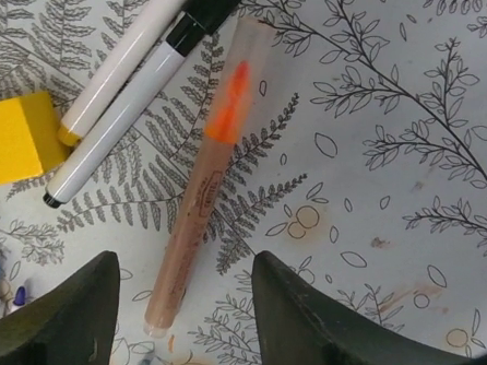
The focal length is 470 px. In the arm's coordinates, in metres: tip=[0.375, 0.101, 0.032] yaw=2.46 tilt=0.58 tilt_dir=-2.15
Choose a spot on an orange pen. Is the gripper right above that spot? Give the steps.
Orange pen: at (201, 191)
Where the gripper would land: (188, 236)
Offset right in the picture ≈ 0.005 m
Offset up in the picture ≈ 0.017 m
Picture right, in the arm's axes = (cos(yaw), sin(yaw)) = (cos(2.46), sin(2.46)) = (-0.777, 0.630)
Picture up, in the arm's axes = (-sin(yaw), cos(yaw)) = (-0.630, -0.777)
Move = offset right × picture right + offset up × picture up = 0.005 × (-0.777, 0.630) + 0.017 × (-0.630, -0.777) = (-0.015, -0.010) m
New position = tip + move = (0.375, 0.101) + (-0.015, -0.010) = (0.360, 0.091) m
Distance to move = √((-0.015)² + (-0.010)²) = 0.018 m
Lined up (within 0.02 m)? 0.018 < 0.02, so yes
